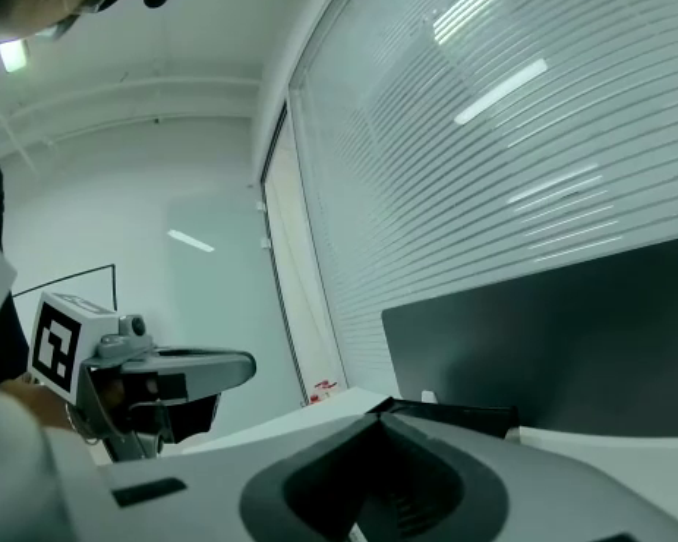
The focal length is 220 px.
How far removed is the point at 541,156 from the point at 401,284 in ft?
1.22

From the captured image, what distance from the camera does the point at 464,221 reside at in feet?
1.15

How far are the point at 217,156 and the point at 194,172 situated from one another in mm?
260

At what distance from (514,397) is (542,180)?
1.086ft

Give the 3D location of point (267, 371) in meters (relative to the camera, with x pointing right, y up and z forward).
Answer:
(-0.577, -0.754, 1.593)

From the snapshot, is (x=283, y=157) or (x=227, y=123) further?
(x=227, y=123)

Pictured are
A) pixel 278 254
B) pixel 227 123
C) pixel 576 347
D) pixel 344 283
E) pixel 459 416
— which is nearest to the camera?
pixel 576 347

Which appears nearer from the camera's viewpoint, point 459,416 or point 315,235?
point 459,416

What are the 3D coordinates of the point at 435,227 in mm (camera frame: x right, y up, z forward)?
(187, 90, 411)

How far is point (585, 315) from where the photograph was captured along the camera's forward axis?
0.16 metres

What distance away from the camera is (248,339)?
1.63 metres

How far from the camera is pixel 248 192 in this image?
1.91m

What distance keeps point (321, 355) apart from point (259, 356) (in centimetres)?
49.5

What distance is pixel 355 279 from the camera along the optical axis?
0.69 m

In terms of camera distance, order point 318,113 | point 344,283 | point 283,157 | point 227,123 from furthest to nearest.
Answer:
point 227,123 > point 283,157 > point 318,113 > point 344,283

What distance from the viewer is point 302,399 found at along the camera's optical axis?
5.210ft

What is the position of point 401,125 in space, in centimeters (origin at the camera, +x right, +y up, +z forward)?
(13.3, 34.7, 46.9)

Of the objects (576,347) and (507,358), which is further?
(507,358)

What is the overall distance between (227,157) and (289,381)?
6.732 ft

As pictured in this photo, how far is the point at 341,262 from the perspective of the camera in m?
0.75

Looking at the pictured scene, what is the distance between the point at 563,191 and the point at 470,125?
7.85 inches

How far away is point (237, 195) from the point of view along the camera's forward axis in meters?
1.88

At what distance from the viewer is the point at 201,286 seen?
1638 millimetres
